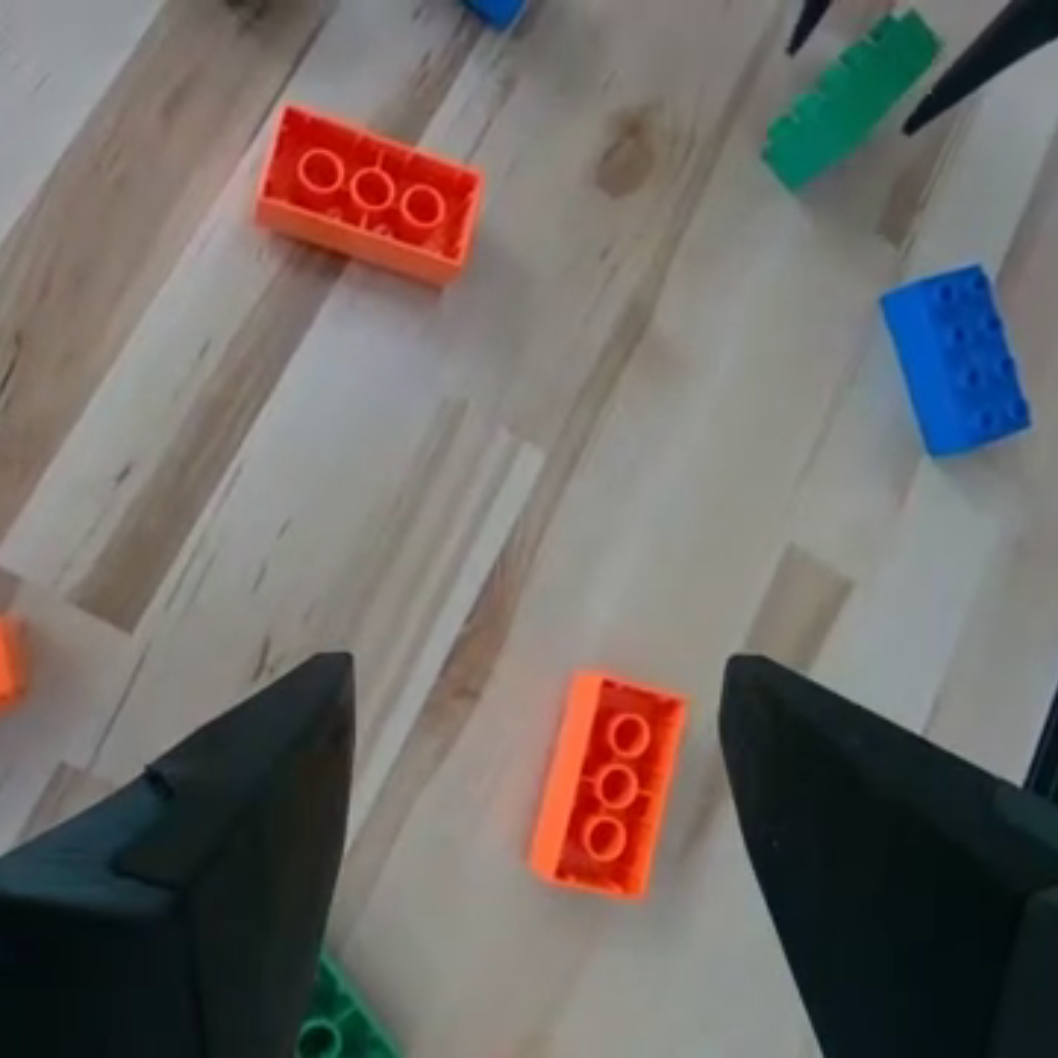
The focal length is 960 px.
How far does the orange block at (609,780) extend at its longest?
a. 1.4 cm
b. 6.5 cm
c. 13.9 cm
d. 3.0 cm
b
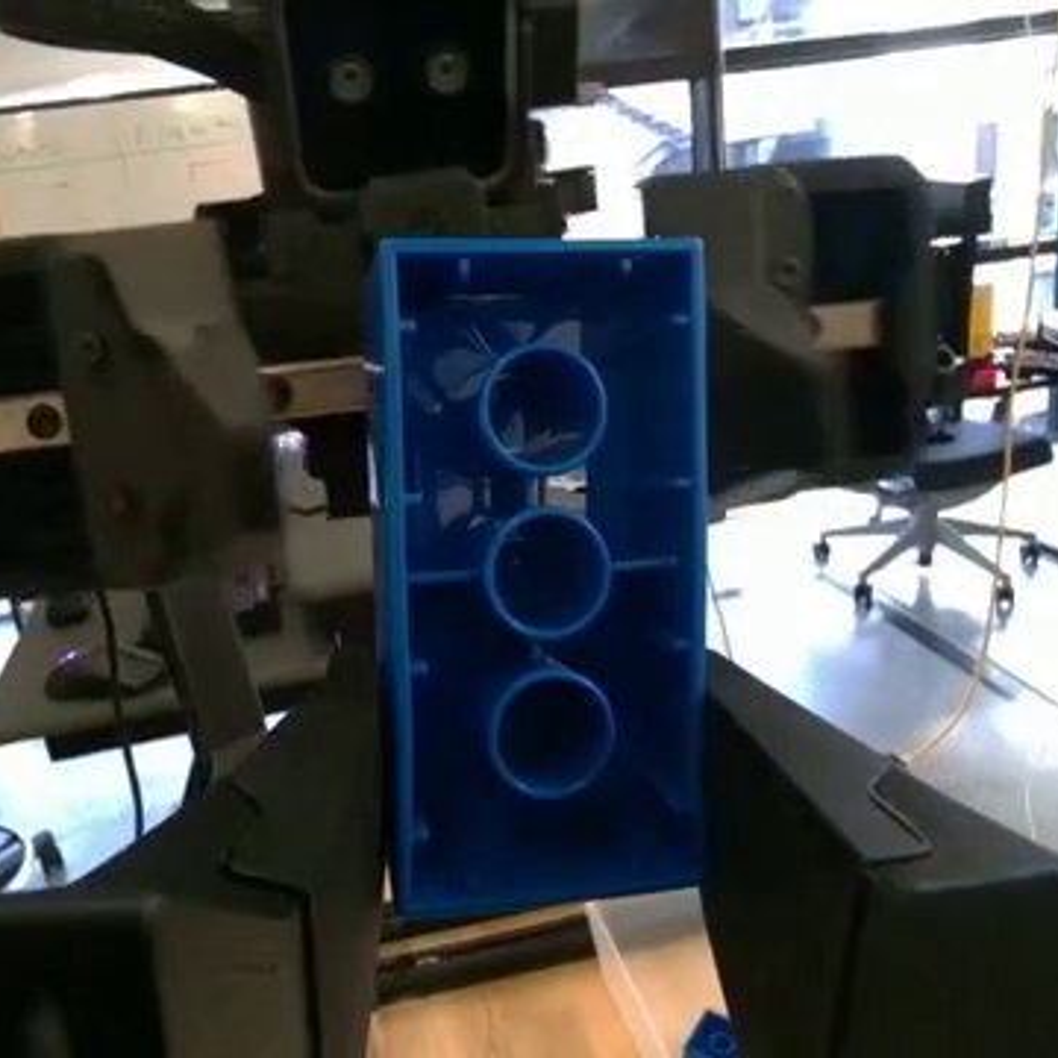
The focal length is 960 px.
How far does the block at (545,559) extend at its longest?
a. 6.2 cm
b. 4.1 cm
a
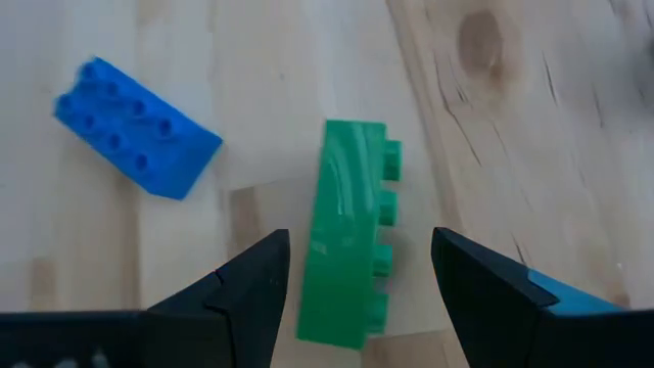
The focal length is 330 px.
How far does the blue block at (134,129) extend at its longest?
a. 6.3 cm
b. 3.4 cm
a
